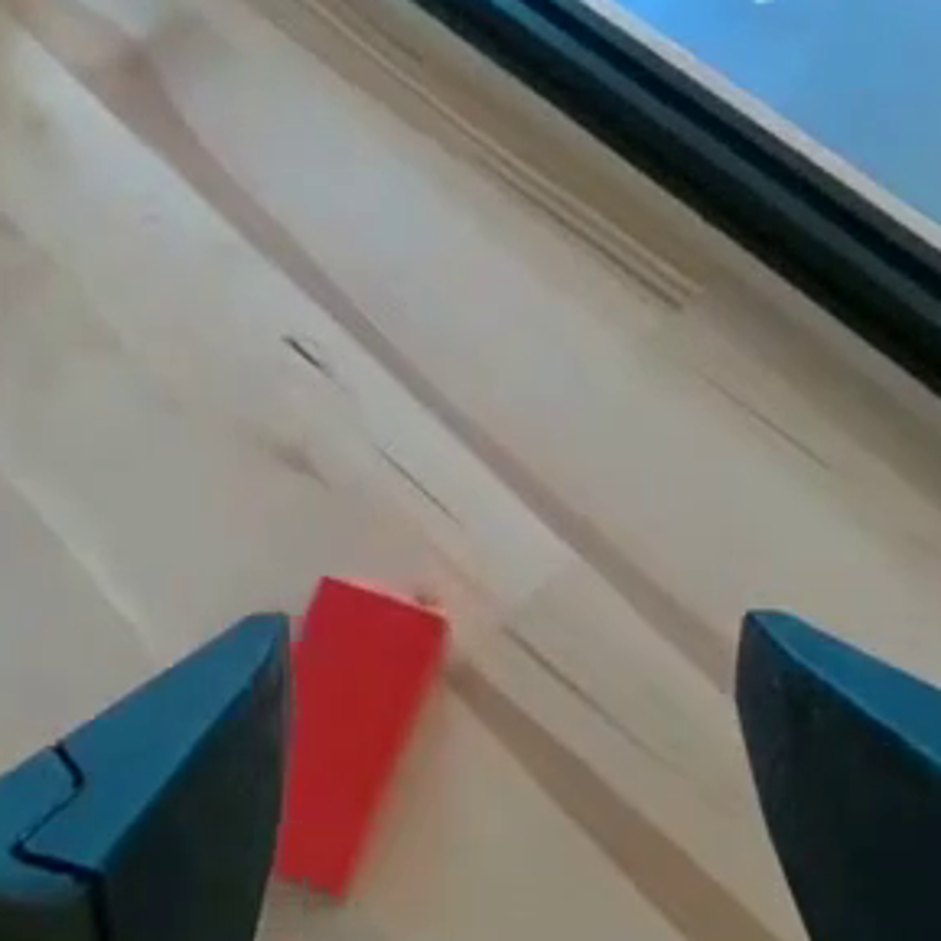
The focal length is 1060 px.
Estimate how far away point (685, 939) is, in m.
0.215
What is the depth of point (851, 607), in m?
0.247
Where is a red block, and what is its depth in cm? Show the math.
Position in the image: (366, 656)
Edges: (284, 878), (389, 597)
Size in the image = √((389 - 284)² + (878 - 597)²) = 300 px
True size ≈ 6.1 cm
Distance = focal length × true size / size in the image = 1060 × 6.1 / 300 = 21.6 cm
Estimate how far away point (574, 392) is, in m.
0.274
